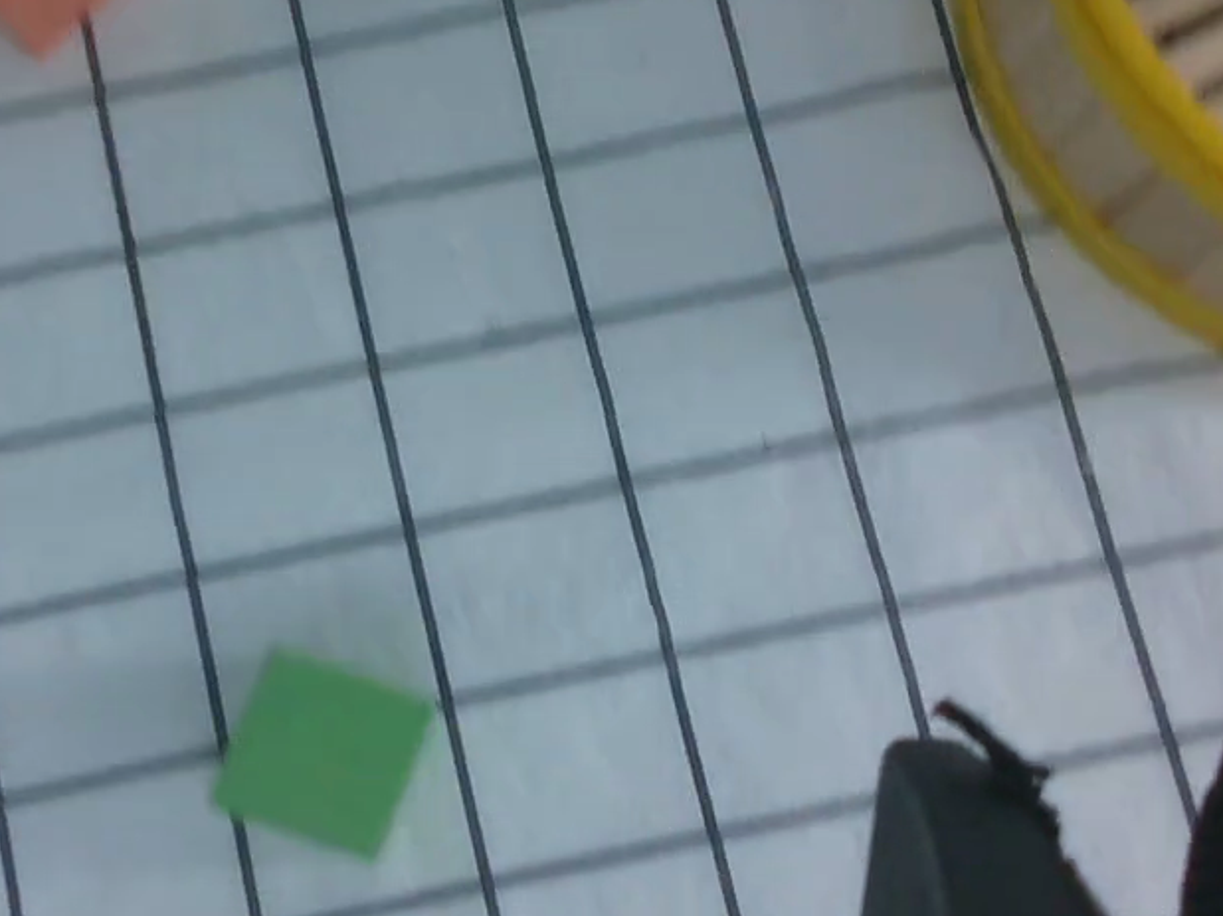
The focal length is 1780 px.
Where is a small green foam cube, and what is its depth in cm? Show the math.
Pixel: (329, 732)
Edge pixels: (237, 724), (406, 786)
Span in pixels = √((406 − 237)² + (786 − 724)²) = 180 px
Actual span ≈ 3.4 cm
Distance = focal length × actual span ÷ span in pixels = 1780 × 3.4 ÷ 180 = 33.6 cm
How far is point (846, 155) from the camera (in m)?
0.400
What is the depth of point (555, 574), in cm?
38.2
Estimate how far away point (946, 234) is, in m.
0.396
